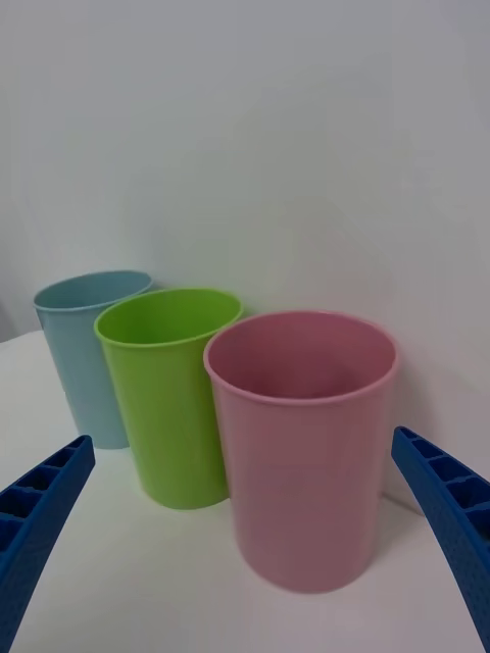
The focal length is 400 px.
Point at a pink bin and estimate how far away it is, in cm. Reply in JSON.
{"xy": [306, 449], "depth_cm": 29.6}
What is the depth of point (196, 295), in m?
0.51
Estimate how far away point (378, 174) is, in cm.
34.4
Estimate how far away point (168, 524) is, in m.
0.45
